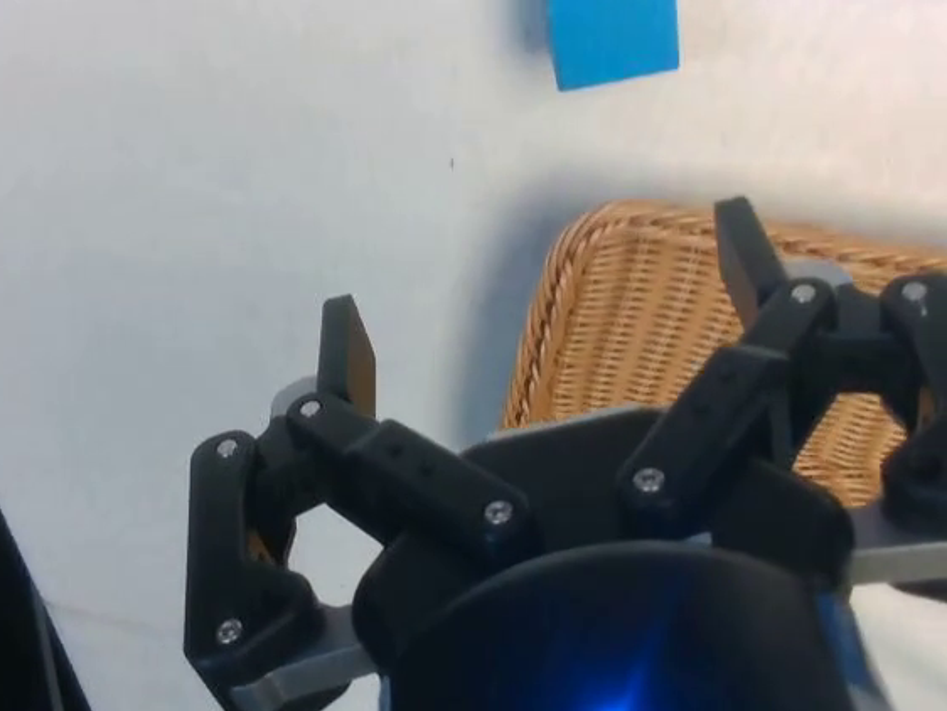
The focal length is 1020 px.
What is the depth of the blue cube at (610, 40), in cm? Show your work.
Actual size ~ 4.9 cm
Endpoints: (549, 45), (679, 35)
Size in the image = sqrt((679 - 549)**2 + (45 - 35)**2) = 130 px
Depth = focal length * actual size / size in the image = 1020 * 4.9 / 130 = 38.4 cm
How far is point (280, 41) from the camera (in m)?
0.452
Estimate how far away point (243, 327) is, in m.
0.550
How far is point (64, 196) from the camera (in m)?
0.504
